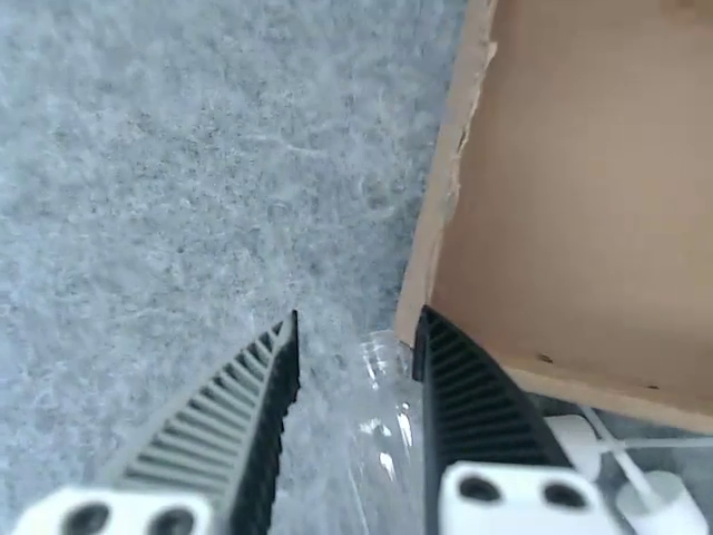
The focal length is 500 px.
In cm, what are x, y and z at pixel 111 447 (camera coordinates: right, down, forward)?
(-8.3, 5.9, 17.2)

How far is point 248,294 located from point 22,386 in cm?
8.2

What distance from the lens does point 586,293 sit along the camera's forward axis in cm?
17.2

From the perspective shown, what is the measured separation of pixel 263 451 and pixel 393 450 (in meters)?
0.087

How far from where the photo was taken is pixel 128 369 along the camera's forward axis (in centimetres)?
17.0

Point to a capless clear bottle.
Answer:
(384, 390)

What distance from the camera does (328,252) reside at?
0.557 feet

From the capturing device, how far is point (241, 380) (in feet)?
0.351

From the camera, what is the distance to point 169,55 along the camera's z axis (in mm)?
167

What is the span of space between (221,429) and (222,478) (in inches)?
0.48

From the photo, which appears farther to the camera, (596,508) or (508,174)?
(508,174)

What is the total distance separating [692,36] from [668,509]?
159 mm

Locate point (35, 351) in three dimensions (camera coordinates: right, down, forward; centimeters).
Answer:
(-10.8, 2.6, 16.9)

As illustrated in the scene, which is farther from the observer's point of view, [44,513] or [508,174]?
[508,174]

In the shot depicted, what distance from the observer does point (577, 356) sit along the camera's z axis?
0.567 ft

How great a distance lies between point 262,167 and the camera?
0.168 meters

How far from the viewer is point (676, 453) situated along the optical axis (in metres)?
0.175
